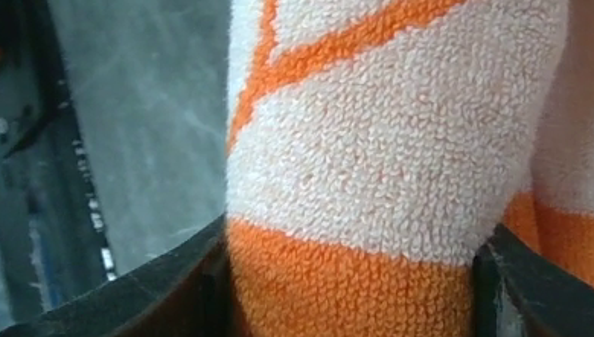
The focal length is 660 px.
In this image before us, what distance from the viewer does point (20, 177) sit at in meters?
0.425

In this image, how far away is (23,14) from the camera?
1.345 feet

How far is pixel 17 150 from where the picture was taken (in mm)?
425

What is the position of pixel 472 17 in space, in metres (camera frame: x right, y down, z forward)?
(0.027, -0.023, 0.098)

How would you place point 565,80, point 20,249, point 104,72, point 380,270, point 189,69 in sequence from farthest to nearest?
point 20,249
point 104,72
point 189,69
point 565,80
point 380,270

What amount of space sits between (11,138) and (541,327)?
401 millimetres

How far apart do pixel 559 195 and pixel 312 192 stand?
9.1cm

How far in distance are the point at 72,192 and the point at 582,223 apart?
0.301 m

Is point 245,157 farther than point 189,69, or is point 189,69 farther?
point 189,69

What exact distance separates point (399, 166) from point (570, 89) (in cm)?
8.5

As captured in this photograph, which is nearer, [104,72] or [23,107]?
[104,72]

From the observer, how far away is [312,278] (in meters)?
0.099

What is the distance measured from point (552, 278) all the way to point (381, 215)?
0.026 metres

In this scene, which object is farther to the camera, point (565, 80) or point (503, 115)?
point (565, 80)

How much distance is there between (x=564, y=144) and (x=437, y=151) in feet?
0.262

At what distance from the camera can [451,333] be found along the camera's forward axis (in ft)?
0.324

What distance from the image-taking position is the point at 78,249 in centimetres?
38.6

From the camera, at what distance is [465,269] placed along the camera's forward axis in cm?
10.2

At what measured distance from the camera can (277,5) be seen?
0.109m

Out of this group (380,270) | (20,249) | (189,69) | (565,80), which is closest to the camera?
(380,270)

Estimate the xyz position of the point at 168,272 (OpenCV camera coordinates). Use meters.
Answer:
(-0.018, 0.015, 0.100)

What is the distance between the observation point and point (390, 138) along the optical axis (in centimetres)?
9.9

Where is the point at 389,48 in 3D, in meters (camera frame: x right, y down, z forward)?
(0.014, -0.018, 0.099)
